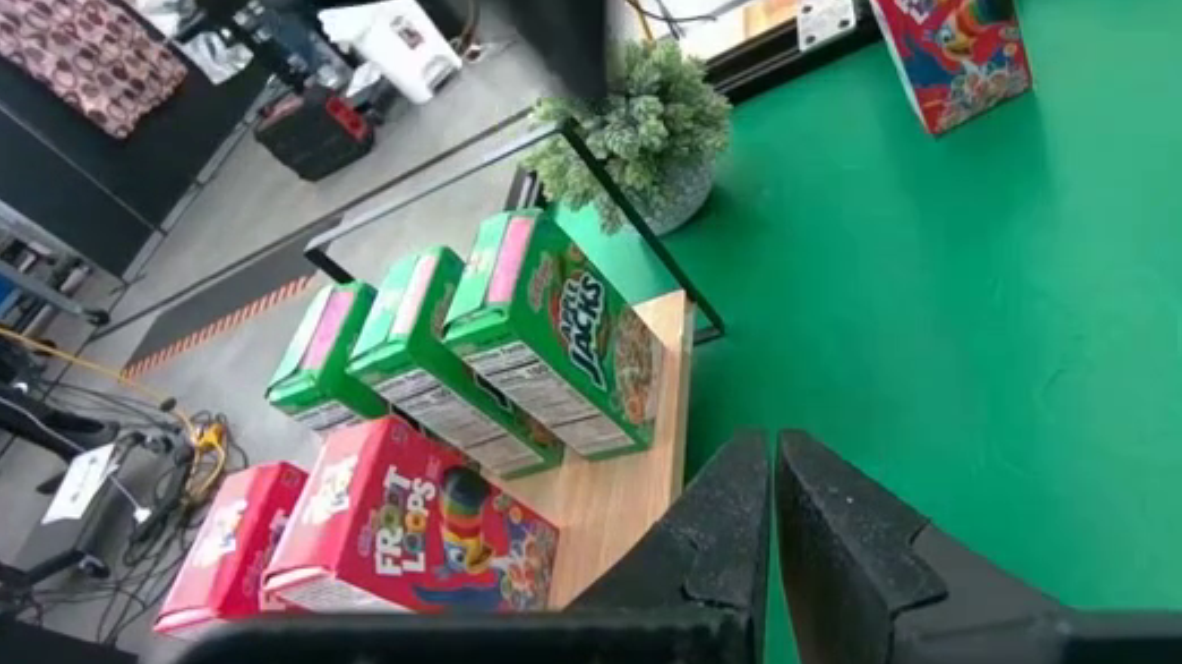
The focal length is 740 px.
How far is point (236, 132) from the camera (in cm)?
534.1
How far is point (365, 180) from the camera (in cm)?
350.6
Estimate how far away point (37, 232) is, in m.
4.069
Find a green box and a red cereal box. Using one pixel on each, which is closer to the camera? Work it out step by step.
Green box: pixel (549, 334), depth: about 33.9 cm
Red cereal box: pixel (216, 583), depth: about 29.9 cm
Comparison: 29.9 < 33.9
Closer: red cereal box
